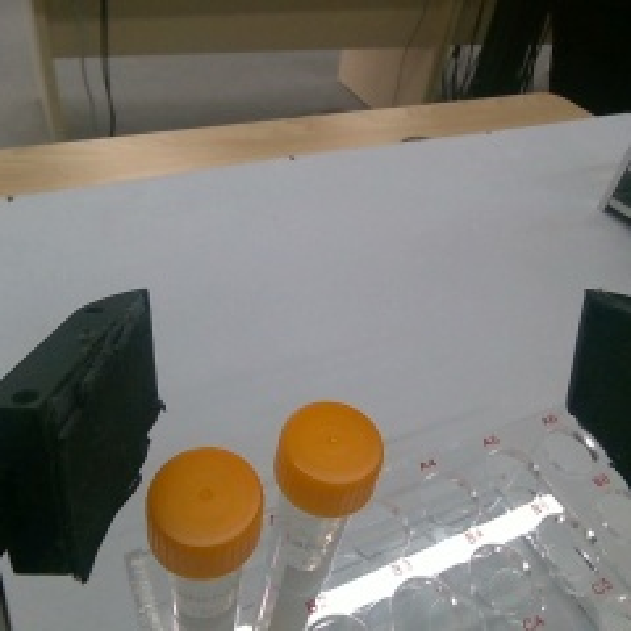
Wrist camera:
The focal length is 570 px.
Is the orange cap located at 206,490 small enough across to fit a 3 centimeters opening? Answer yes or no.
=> yes
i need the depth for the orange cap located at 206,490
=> 0.10 meters
